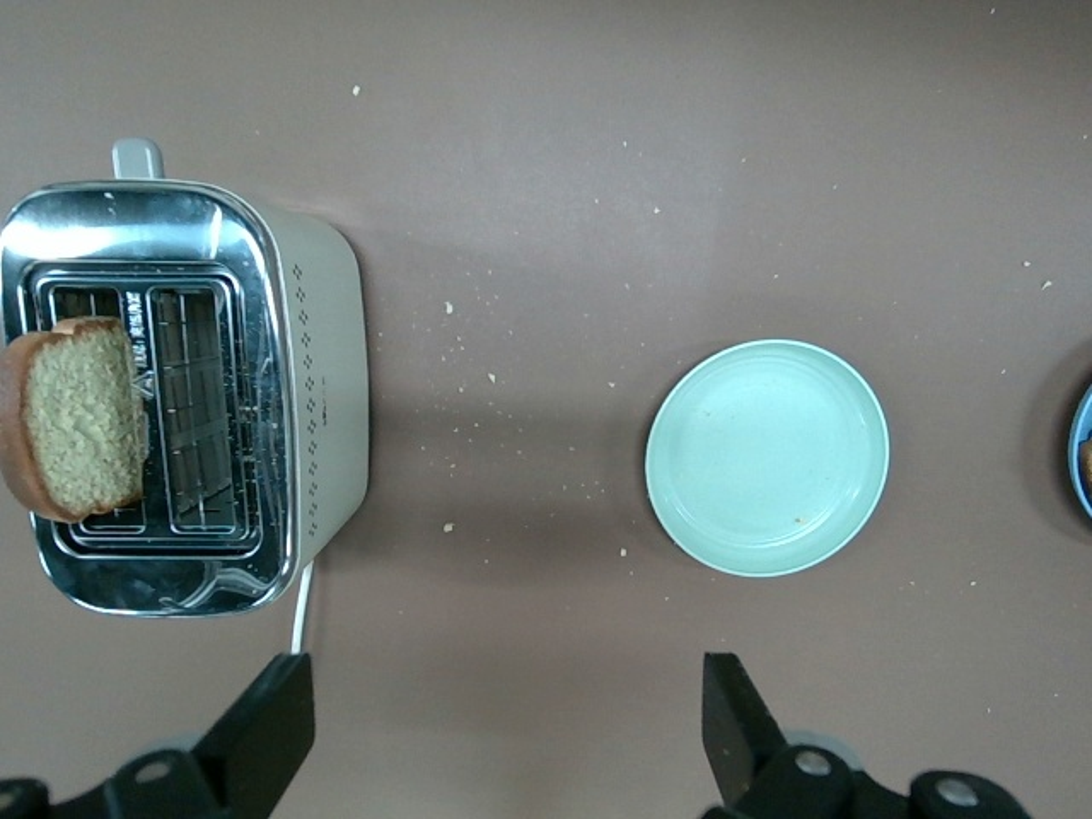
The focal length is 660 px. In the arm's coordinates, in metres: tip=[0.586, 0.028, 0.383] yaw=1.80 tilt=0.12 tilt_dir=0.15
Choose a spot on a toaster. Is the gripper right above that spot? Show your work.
Toaster: pixel (316, 401)
Where the gripper would land: (543, 394)
Gap right in the picture ≈ -0.136 m
Gap up in the picture ≈ 0.023 m
Picture right, in the arm's axes = (cos(yaw), sin(yaw)) = (cos(1.80), sin(1.80)) = (-0.227, 0.974)
Picture up, in the arm's axes = (-sin(yaw), cos(yaw)) = (-0.974, -0.227)
Move = gap right · picture right + gap up · picture up = -0.136 · (-0.227, 0.974) + 0.023 · (-0.974, -0.227) = (0.008, -0.138) m
New position = tip + move = (0.586, 0.028) + (0.008, -0.138) = (0.594, -0.110) m
Length of the move = √(0.008² + (-0.138)²) = 0.138 m
Lined up (within 0.02 m)? 0.138 ≥ 0.02, so no
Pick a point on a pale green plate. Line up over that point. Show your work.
Pale green plate: pixel (768, 456)
Where the gripper would land: (543, 394)
Gap right in the picture ≈ 0.186 m
Gap up in the picture ≈ -0.055 m
Picture right, in the arm's axes = (cos(yaw), sin(yaw)) = (cos(1.80), sin(1.80)) = (-0.227, 0.974)
Picture up, in the arm's axes = (-sin(yaw), cos(yaw)) = (-0.974, -0.227)
Move = gap right · picture right + gap up · picture up = 0.186 · (-0.227, 0.974) + (-0.055) · (-0.974, -0.227) = (0.011, 0.194) m
New position = tip + move = (0.586, 0.028) + (0.011, 0.194) = (0.597, 0.222) m
Length of the move = √(0.011² + 0.194²) = 0.194 m
Lined up already (within 0.02 m)? 0.194 ≥ 0.02, so no
